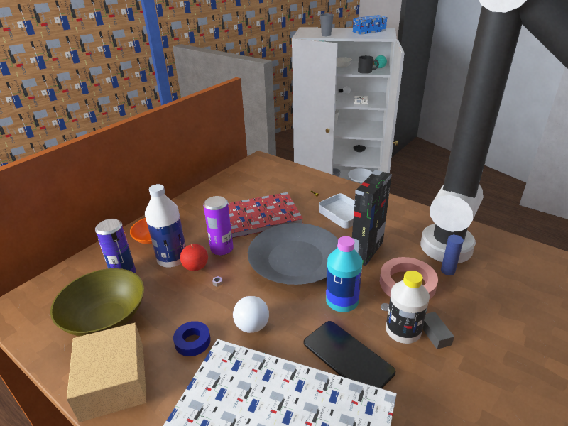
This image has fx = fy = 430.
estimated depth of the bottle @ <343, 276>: 78.9 cm
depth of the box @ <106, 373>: 66.8 cm
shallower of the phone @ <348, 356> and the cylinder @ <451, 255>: The phone
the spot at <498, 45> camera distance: 70.9 cm
